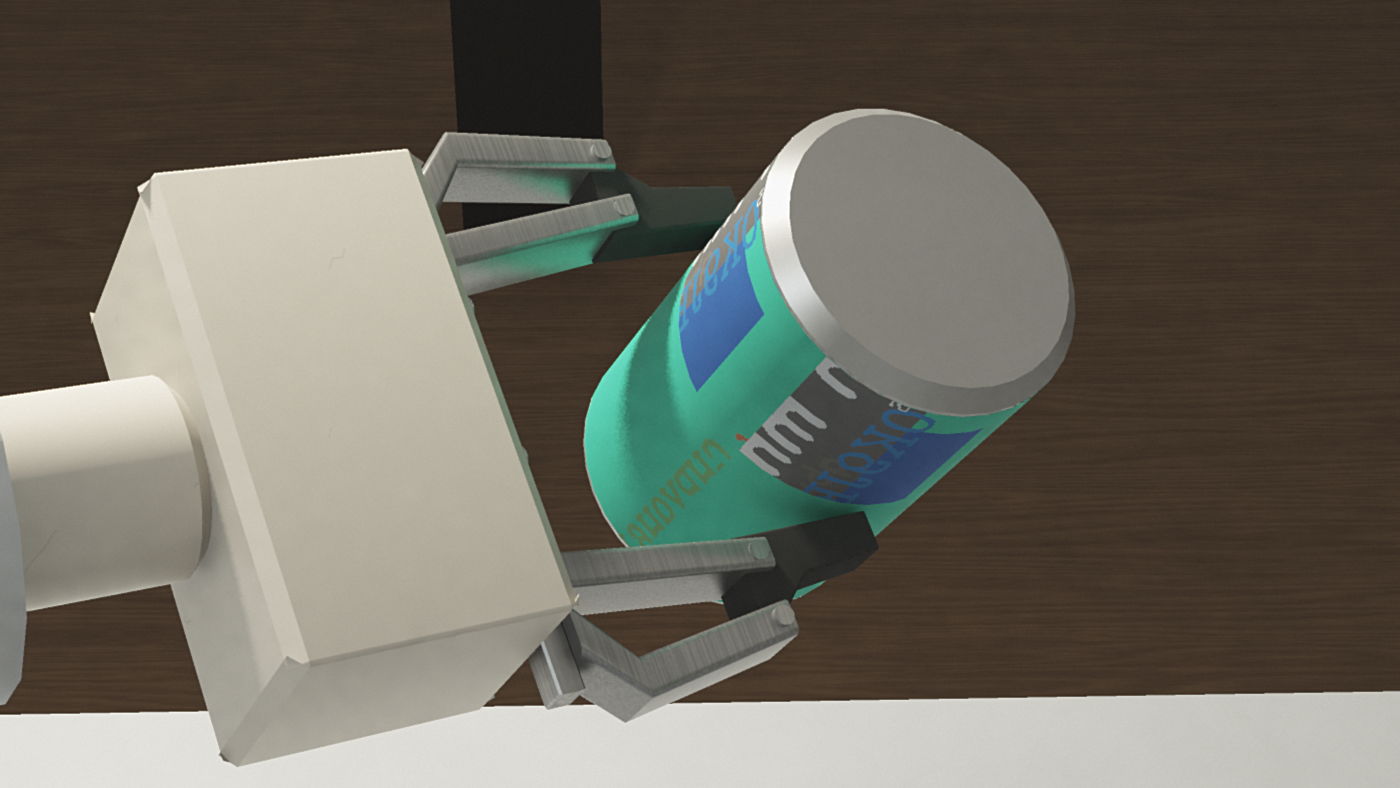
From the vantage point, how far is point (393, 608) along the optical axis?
1.361ft

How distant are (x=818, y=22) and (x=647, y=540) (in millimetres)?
2290

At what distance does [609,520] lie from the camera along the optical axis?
21.08 inches

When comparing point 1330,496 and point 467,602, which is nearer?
point 467,602

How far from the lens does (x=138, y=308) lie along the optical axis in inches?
17.66

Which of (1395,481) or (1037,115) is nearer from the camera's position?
(1395,481)

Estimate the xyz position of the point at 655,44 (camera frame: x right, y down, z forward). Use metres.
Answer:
(-0.053, -0.416, 2.707)

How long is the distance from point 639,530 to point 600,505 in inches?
0.55

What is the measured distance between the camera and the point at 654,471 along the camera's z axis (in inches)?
20.22

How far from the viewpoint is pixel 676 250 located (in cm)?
52.3

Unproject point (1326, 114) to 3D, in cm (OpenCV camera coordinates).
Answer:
(70.7, -31.5, 256.7)

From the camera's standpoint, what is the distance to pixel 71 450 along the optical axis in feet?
1.352

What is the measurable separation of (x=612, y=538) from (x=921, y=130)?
56.79 inches

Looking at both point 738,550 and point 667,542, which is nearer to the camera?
point 738,550

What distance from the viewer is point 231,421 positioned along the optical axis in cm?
42.0

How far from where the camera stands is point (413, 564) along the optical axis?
421mm

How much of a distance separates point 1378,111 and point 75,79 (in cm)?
148.9
